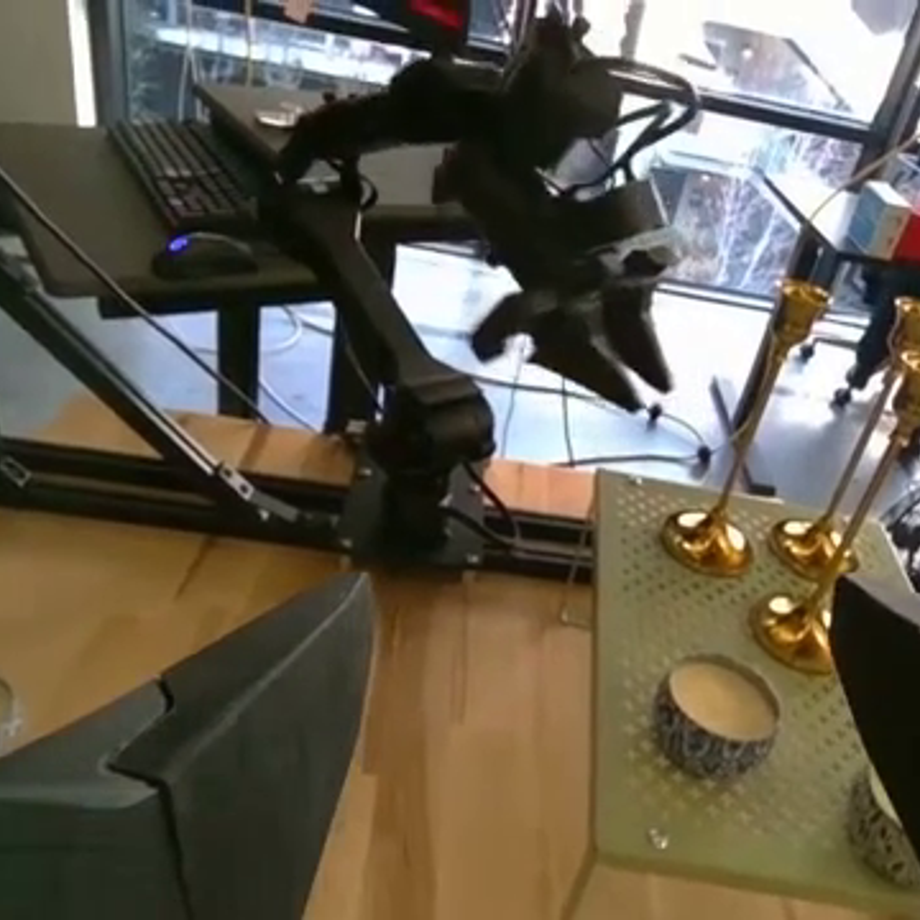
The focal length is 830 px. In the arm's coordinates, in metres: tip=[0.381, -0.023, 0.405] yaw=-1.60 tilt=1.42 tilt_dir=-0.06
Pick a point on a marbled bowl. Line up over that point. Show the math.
Marbled bowl: pixel (714, 693)
Where the gripper would land: below the image
Offset right in the image ≈ 0.121 m
Offset up in the image ≈ 0.225 m
Image right, in the arm's axes = (cos(yaw), sin(yaw)) = (cos(-1.60), sin(-1.60)) = (-0.029, -1.000)
Image up, in the arm's axes = (-sin(yaw), cos(yaw)) = (1.000, -0.029)
Move = offset right × image right + offset up × image up = 0.121 × (-0.029, -1.000) + 0.225 × (1.000, -0.029) = (0.221, -0.128) m
Goal = tip + move = (0.381, -0.023) + (0.221, -0.128) = (0.602, -0.151) m
Distance to move = √(0.221² + (-0.128)²) = 0.255 m
Already lined up (within 0.02 m)? 0.255 ≥ 0.02, so no
